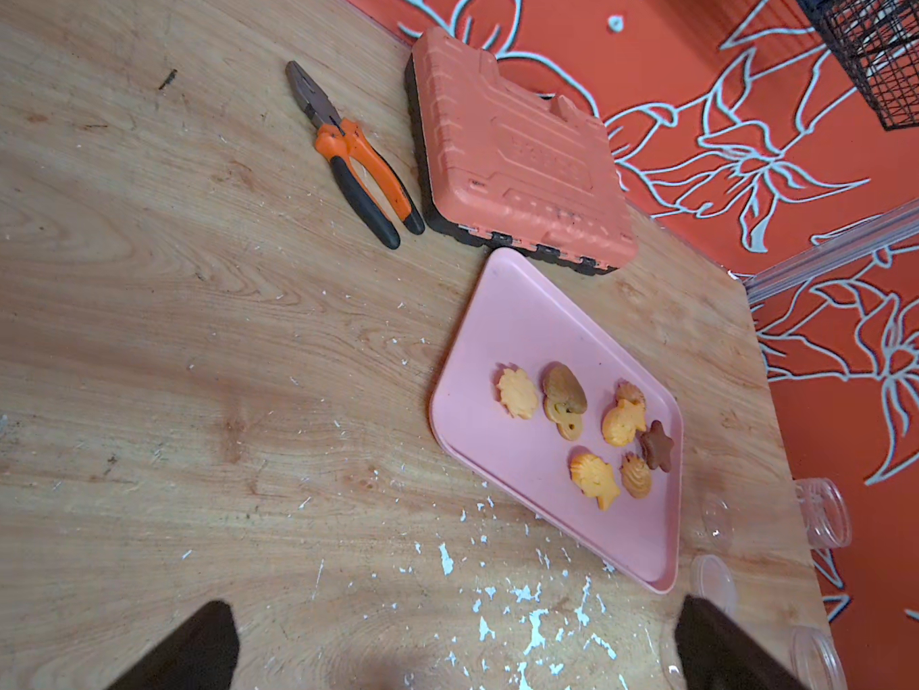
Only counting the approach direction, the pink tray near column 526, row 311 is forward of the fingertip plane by 37.4 centimeters.
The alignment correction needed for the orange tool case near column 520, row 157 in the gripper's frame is 6.7 centimeters to the right and 5.9 centimeters up.
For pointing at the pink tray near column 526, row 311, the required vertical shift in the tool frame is down.
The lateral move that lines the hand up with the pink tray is 7.6 centimeters to the right.
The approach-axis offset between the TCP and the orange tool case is 42.1 centimeters.
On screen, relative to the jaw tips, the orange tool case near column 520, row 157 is higher.
